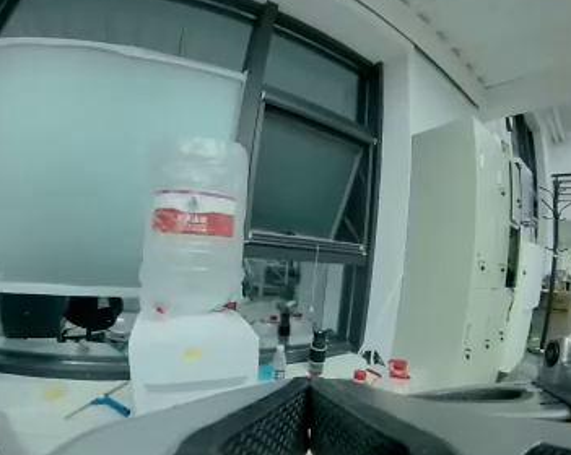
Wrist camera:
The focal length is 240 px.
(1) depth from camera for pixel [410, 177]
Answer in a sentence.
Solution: The picture puts pixel [410, 177] at a depth of 1.38 metres.
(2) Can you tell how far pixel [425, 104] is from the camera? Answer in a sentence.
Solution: The distance from the camera to pixel [425, 104] is 1.53 metres.
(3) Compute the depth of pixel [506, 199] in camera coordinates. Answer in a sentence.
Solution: In this image, the depth of pixel [506, 199] is roughly 1.20 metres.
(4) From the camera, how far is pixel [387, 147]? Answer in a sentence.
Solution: In camera coordinates, pixel [387, 147] has a depth of 1.58 metres.
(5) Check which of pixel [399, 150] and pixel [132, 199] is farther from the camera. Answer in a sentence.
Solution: Comparing pixel [132, 199] and pixel [399, 150], the more distant object is pixel [399, 150].
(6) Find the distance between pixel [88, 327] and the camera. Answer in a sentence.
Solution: Relative to the camera, pixel [88, 327] sits at a depth of 1.59 metres.
